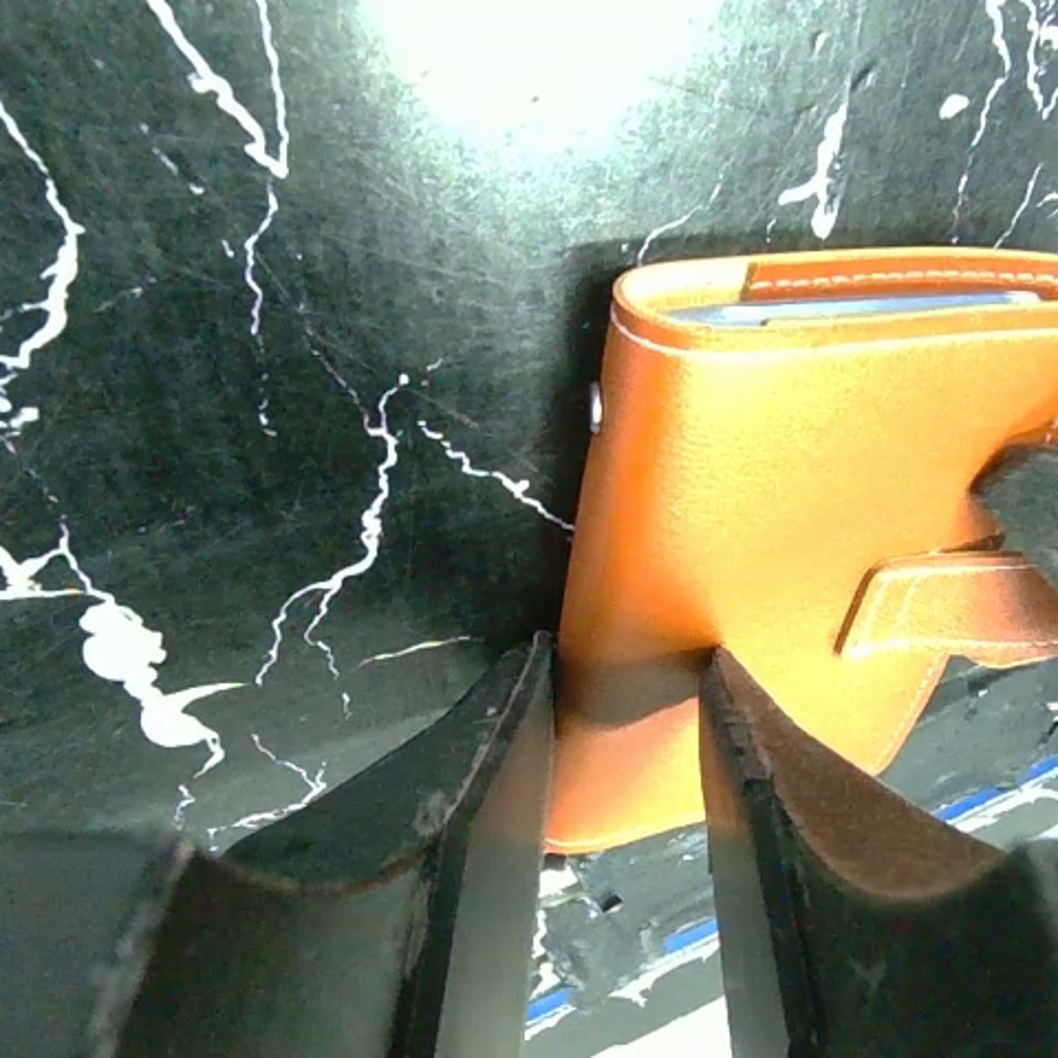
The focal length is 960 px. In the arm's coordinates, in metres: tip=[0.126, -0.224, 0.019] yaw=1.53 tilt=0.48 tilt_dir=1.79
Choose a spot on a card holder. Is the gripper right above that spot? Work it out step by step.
Card holder: at (785, 534)
Going straight down, the gripper lands at: (620, 651)
Offset right in the image ≈ 0.021 m
Offset up in the image ≈ 0.025 m
Image right, in the arm's axes = (cos(yaw), sin(yaw)) = (cos(1.53), sin(1.53)) = (0.041, 0.999)
Image up, in the arm's axes = (-sin(yaw), cos(yaw)) = (-0.999, 0.041)
Move = offset right * image right + offset up * image up = 0.021 * (0.041, 0.999) + 0.025 * (-0.999, 0.041) = (-0.024, 0.022) m
Goal = tip + move = (0.126, -0.224) + (-0.024, 0.022) = (0.102, -0.202) m
Length of the move = sqrt((-0.024)^2 + 0.022^2) = 0.033 m
Lined up (within 0.02 m)? 0.033 >= 0.02, so no
